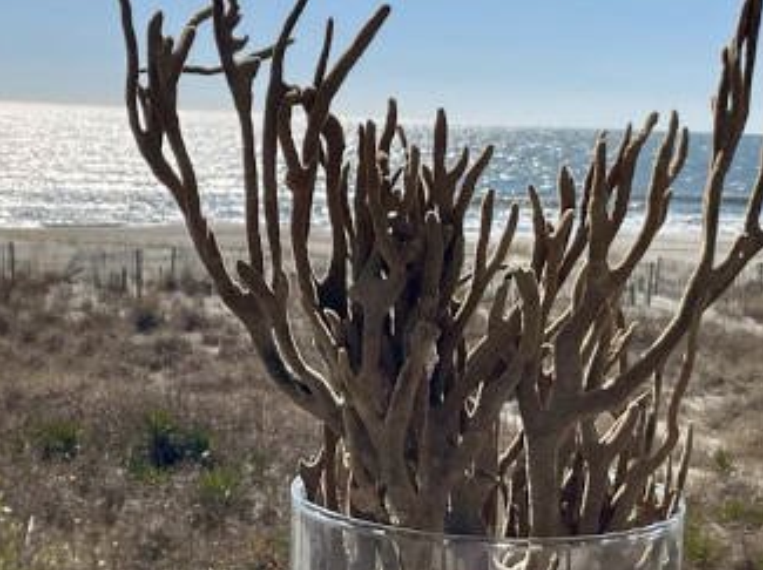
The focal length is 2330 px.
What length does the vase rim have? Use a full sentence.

Lengthwise, the vase rim comes in at around 15.0 centimetres.

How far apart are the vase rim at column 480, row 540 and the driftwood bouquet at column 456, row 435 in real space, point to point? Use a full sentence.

Taking depth into account, the vase rim at column 480, row 540 and the driftwood bouquet at column 456, row 435 are 5.6 centimetres apart.

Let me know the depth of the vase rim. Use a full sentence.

By my estimate, the vase rim is 86.0 centimetres from the camera.

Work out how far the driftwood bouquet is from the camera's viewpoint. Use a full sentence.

From the viewpoint of this photo, the driftwood bouquet is 90.1 centimetres away.

